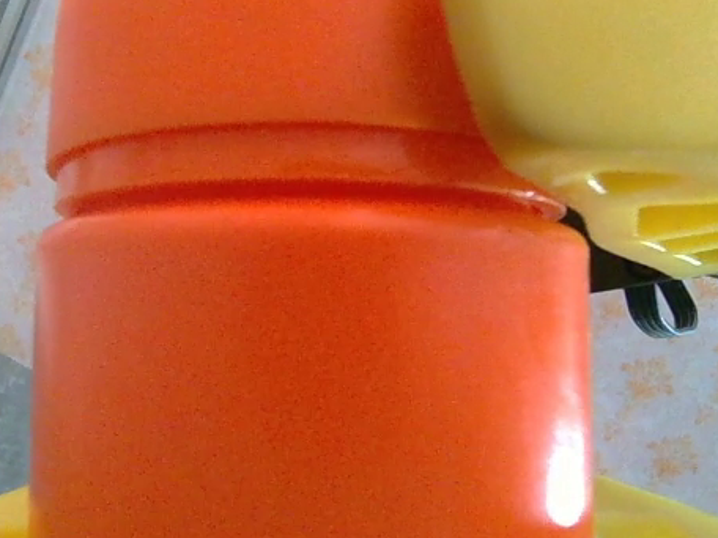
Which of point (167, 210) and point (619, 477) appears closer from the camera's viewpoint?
point (167, 210)

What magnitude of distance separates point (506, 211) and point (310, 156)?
1.7cm

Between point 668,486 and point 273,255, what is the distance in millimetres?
765

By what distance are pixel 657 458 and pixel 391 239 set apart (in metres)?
0.740

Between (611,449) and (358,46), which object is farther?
(611,449)

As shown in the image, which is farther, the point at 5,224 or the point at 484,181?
the point at 5,224

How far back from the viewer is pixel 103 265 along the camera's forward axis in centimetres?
5.0

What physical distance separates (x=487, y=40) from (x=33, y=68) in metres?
0.706

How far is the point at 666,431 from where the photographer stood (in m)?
0.680

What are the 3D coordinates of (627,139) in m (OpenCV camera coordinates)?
(0.018, -0.009, 0.043)

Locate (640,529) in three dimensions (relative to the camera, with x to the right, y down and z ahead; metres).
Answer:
(0.031, 0.029, 0.071)

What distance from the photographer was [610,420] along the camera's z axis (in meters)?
0.680

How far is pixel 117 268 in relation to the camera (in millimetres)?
50

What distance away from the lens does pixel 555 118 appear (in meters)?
0.044

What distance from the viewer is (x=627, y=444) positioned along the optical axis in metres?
0.684

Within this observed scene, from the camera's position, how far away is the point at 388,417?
4.8 centimetres

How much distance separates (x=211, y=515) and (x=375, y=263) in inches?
0.93

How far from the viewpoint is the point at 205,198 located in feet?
0.161

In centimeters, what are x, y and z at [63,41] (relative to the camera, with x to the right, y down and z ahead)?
(-2.7, -2.1, 5.5)

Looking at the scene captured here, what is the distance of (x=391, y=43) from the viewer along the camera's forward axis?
0.048 m

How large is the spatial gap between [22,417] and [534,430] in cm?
59.9
